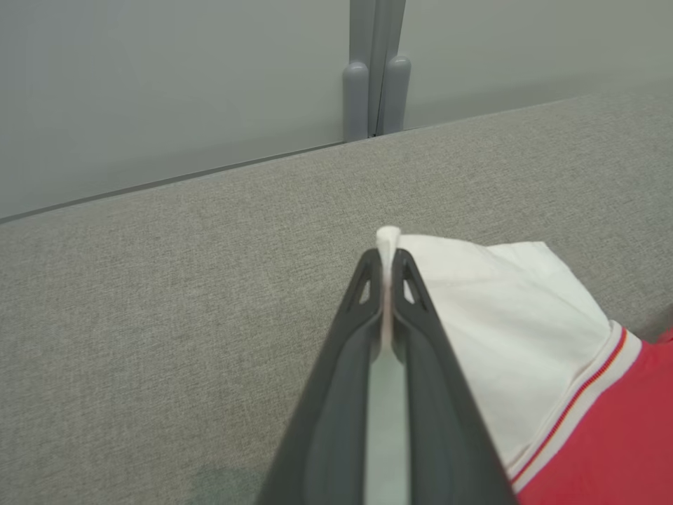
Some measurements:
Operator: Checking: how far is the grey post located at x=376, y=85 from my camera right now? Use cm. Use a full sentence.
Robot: The depth of the grey post located at x=376, y=85 is 52.2 centimeters.
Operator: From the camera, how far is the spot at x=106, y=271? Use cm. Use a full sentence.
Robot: The spot at x=106, y=271 lies at roughly 21.5 centimeters from the camera.
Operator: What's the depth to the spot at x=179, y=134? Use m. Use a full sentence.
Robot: The spot at x=179, y=134 appears at a camera distance of 0.511 meters.
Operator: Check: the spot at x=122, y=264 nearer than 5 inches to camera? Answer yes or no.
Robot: No.
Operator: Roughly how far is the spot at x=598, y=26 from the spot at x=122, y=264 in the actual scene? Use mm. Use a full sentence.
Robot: Measured point to point, the spot at x=598, y=26 and the spot at x=122, y=264 are 762 millimeters apart.
